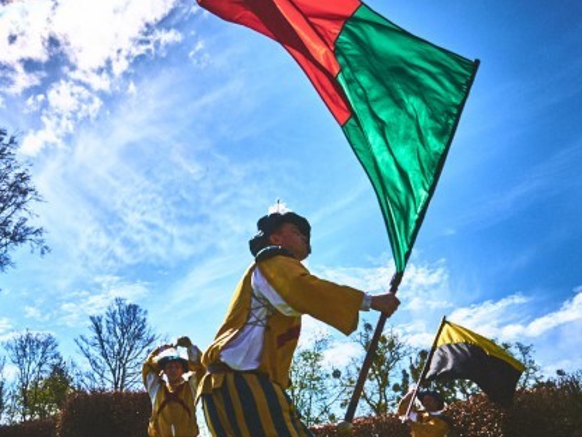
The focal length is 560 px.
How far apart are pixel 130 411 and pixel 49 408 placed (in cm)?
2429

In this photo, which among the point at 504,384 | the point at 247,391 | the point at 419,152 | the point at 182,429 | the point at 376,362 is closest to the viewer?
the point at 247,391

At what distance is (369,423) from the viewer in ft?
47.0

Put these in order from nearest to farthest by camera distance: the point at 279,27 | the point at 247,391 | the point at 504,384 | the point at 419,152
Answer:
the point at 247,391, the point at 419,152, the point at 279,27, the point at 504,384

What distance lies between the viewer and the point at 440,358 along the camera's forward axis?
378 inches

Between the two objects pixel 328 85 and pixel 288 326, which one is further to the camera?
pixel 328 85

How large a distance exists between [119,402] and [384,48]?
14832mm

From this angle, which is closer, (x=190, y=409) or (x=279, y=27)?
(x=279, y=27)

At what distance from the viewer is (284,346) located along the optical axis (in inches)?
133

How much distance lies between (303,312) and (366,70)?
2275 millimetres

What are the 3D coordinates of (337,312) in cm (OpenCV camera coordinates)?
(25, 52, 313)

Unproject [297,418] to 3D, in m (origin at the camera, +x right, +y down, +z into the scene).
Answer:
(0.03, 1.15, 3.22)

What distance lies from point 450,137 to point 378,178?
568 millimetres

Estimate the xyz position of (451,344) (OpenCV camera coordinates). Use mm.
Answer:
(2614, 2077, 9529)

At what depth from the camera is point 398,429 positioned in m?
14.1

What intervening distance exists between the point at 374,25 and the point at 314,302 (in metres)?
2.59

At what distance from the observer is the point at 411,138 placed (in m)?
4.33

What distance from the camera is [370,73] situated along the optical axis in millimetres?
4617

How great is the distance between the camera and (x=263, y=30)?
5173 mm

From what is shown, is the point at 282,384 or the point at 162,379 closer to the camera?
the point at 282,384

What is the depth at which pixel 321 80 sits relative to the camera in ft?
15.8

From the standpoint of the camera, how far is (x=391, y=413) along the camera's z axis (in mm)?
14782

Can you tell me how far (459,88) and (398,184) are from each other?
839 millimetres
